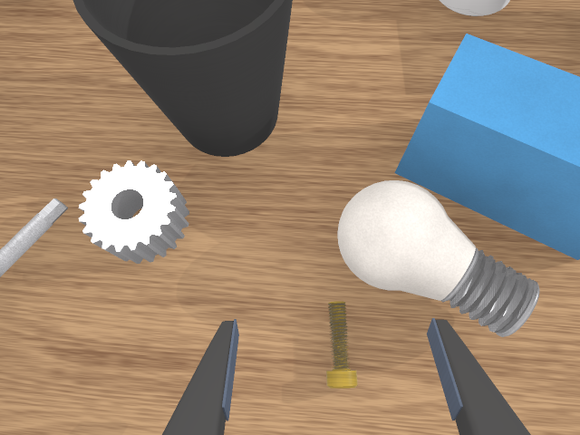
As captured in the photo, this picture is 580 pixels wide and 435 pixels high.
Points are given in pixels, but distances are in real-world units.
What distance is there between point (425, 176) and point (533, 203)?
0.149 ft

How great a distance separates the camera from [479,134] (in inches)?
5.62

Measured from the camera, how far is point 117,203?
17.7cm

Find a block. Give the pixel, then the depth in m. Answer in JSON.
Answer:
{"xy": [504, 142], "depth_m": 0.140}

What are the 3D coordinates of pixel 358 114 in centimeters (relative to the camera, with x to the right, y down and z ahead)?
(3.7, -5.5, 20.9)

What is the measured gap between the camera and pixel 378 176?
196 millimetres

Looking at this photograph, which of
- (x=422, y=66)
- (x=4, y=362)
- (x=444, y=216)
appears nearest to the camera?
(x=444, y=216)

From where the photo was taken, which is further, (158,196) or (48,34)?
(48,34)

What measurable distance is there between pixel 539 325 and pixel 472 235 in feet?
0.15

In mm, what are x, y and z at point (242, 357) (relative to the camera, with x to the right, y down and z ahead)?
(-21, 60, 168)

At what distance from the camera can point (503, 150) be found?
0.14m

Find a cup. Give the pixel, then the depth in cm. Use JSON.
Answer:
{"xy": [206, 77], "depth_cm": 13.2}

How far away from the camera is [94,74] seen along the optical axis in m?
0.22

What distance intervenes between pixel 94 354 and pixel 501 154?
0.611 feet

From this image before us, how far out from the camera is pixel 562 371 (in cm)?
16.3

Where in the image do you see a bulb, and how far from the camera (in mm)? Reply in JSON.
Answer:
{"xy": [430, 256], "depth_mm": 141}

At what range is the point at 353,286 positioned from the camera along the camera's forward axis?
0.18 metres

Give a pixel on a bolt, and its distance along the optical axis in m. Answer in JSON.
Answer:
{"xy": [340, 361], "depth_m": 0.158}

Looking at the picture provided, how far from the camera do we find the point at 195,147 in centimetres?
20.3

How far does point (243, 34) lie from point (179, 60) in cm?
2.1

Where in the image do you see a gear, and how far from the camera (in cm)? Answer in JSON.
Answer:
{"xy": [125, 204], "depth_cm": 18.3}

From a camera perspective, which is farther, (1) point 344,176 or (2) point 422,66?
(2) point 422,66
